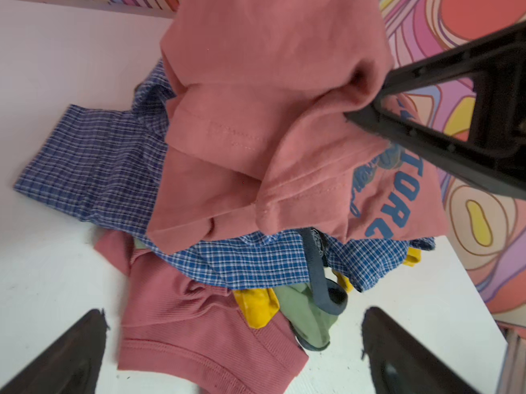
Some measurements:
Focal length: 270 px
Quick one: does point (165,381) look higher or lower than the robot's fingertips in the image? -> Lower
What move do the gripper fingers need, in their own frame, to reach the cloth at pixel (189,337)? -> 3.4 centimeters left, 13.1 centimeters down, 8.5 centimeters forward
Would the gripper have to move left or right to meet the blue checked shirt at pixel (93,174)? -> Left
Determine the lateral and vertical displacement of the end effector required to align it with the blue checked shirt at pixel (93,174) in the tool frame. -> 12.1 centimeters left, 2.1 centimeters down
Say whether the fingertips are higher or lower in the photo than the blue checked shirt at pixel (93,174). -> Lower
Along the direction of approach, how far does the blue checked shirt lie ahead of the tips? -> ~15.5 centimeters
